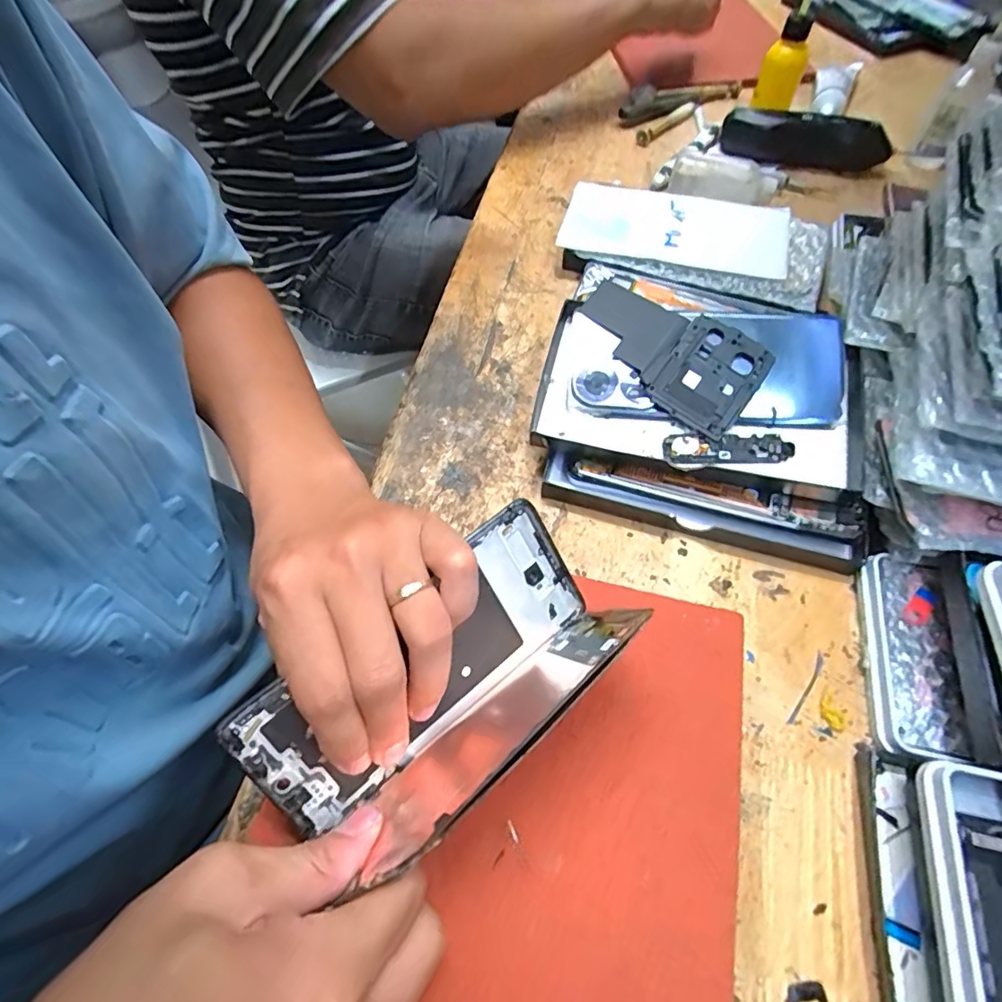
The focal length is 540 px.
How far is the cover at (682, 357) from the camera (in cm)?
31.8
